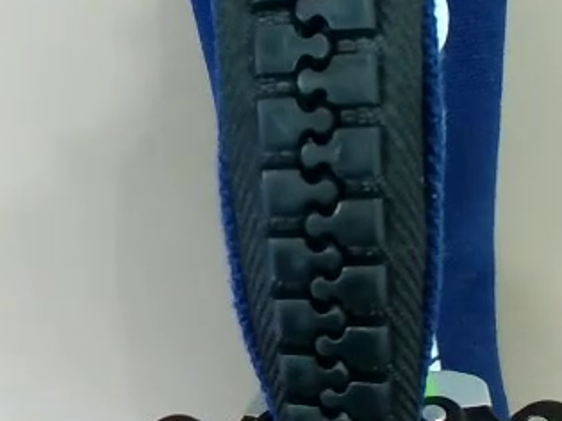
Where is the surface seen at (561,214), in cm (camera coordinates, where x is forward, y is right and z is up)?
(17.4, 8.0, -0.2)

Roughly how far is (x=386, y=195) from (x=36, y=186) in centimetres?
13.7

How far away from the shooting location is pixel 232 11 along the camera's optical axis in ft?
0.222

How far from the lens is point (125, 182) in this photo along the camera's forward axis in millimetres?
175

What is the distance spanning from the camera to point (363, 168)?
6.6 cm

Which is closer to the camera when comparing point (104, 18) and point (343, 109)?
point (343, 109)

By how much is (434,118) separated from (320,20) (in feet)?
0.057

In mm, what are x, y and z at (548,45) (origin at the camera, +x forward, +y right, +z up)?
(155, 70, 43)

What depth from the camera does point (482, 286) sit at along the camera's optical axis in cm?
15.8

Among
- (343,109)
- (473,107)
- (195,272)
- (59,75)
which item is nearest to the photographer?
(343,109)

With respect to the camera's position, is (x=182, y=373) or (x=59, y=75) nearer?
(x=59, y=75)

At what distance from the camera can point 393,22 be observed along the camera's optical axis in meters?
0.064

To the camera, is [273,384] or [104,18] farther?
[104,18]

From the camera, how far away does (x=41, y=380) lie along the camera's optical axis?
0.206 meters

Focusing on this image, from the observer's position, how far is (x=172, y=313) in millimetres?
192

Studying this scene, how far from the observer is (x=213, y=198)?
0.577 ft

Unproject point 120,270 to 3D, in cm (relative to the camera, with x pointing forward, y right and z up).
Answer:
(18.7, -4.7, -1.8)

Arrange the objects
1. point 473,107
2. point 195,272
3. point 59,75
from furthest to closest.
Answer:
point 195,272 > point 59,75 > point 473,107

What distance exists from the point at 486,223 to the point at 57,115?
0.380ft

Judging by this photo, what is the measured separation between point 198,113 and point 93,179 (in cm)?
3.6

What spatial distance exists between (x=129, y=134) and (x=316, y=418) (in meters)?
0.113

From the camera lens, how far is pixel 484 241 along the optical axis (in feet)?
0.505

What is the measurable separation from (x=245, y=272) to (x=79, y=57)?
11.0 centimetres
